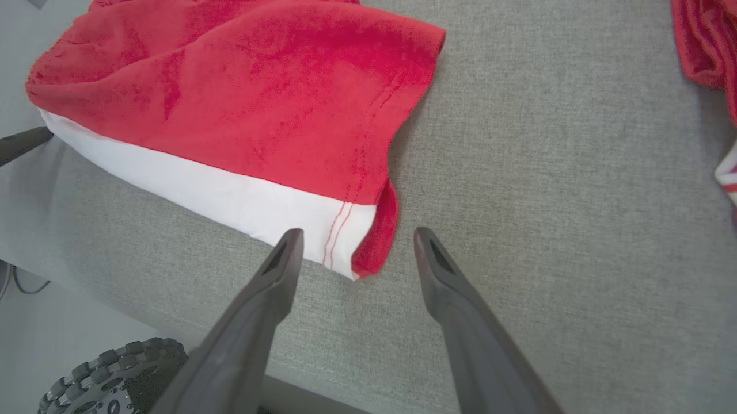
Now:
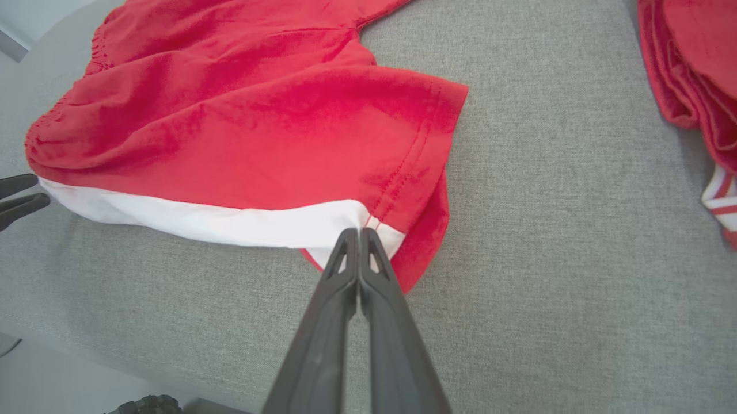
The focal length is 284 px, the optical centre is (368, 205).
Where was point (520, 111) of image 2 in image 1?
[512, 60]
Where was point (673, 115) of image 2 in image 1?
[696, 70]
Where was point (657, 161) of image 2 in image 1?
[667, 125]
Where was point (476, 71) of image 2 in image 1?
[469, 13]
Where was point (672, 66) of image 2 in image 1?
[704, 11]
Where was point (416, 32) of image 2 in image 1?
out of view
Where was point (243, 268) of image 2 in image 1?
[211, 217]
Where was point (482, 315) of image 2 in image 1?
hidden
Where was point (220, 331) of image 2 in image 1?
[189, 276]
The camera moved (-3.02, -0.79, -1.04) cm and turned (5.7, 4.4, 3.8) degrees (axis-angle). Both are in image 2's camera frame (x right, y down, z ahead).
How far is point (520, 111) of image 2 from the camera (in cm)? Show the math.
In image 1: (512, 60)
Lens distortion: small
Without the rotation = (512, 60) rotated by (-5.7, -4.4, -3.8) degrees = (472, 90)
Parallax in x = 472 − 520 = -48 px
Pixels from centre = 472 − 368 = 104 px
Depth = (focal length × move right − pixels from centre × move ahead) ÷ parallax = (284 × (-3.02) − 104 × (-1.04)) ÷ (-48) = (-857.68 − (-108.16)) ÷ (-48) = -749.52 ÷ (-48) = 15.6 cm
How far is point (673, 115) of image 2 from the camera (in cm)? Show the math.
In image 1: (696, 70)
Lens distortion: too large to triangulate
Estimated depth ≈ 13.5 cm
